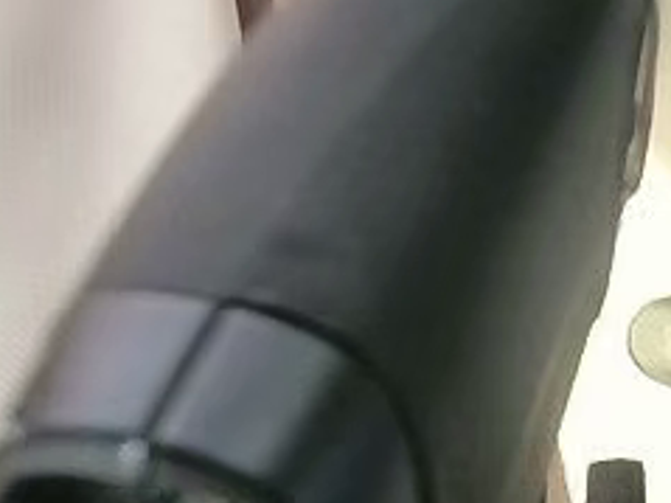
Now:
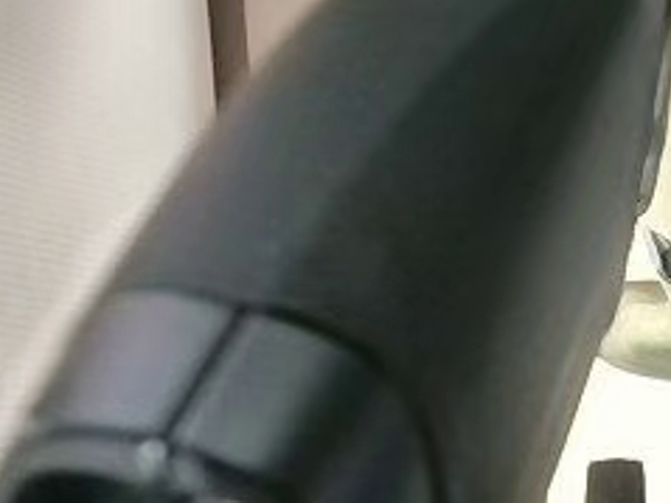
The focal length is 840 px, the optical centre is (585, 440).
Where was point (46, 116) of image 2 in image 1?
[89, 151]
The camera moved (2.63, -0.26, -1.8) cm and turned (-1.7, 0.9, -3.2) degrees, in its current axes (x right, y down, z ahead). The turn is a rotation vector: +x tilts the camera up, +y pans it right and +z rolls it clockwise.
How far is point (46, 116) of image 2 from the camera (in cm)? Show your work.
Same point in image 1: (89, 151)
Lens distortion: too large to triangulate
Depth ~ 34.3 cm
